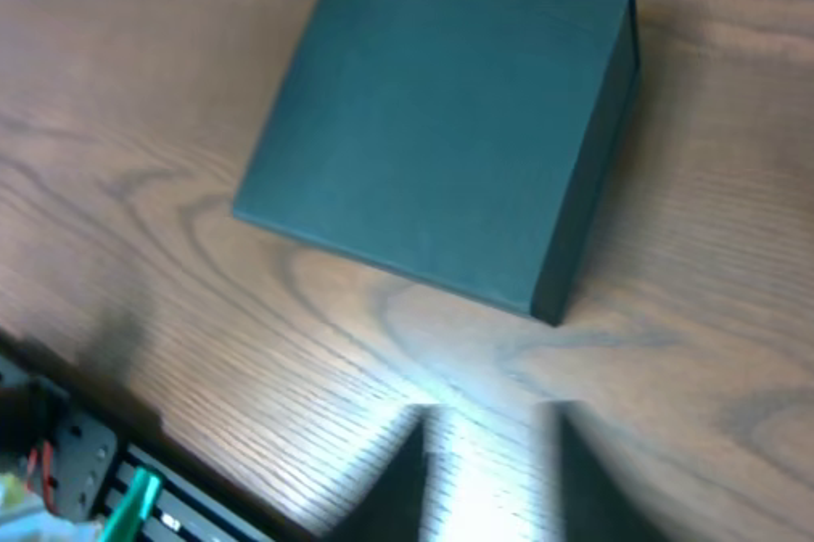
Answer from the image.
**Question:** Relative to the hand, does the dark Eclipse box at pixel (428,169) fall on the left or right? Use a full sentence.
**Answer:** Relative to the end effector, the dark Eclipse box at pixel (428,169) falls on the left.

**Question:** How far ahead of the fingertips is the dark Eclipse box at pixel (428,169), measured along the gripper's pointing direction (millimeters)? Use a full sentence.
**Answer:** Only counting the approach direction, the dark Eclipse box at pixel (428,169) is forward of the fingertip plane by 203 mm.

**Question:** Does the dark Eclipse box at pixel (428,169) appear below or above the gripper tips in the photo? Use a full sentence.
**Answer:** The dark Eclipse box at pixel (428,169) appears above the gripper tips in the photo.

